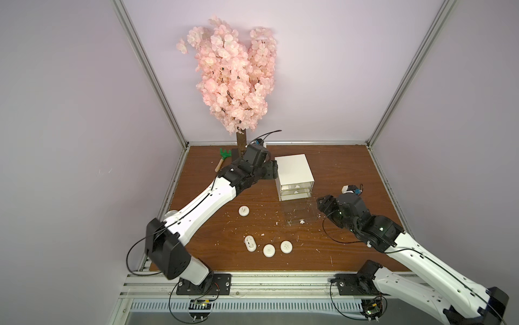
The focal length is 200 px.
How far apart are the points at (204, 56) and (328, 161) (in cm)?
83.3
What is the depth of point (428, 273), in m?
0.437
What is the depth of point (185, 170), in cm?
111.9
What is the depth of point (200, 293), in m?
0.724
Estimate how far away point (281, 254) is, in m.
0.817
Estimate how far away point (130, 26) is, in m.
0.761
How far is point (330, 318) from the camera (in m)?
0.691
